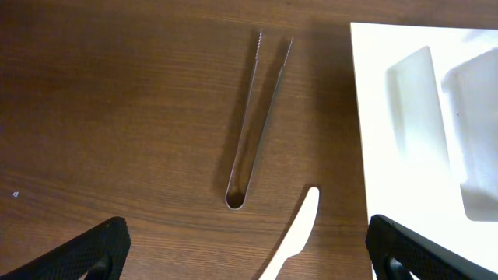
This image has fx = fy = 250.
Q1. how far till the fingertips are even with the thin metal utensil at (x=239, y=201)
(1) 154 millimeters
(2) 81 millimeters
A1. (1)

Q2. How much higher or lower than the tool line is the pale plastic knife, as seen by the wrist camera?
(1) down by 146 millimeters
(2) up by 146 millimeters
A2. (1)

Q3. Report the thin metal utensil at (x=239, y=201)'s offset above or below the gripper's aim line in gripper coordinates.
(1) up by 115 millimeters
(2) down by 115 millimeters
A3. (2)

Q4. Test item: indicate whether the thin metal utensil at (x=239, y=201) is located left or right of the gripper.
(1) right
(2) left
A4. (2)

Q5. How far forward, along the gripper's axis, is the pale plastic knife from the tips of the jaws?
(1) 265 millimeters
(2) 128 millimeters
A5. (2)

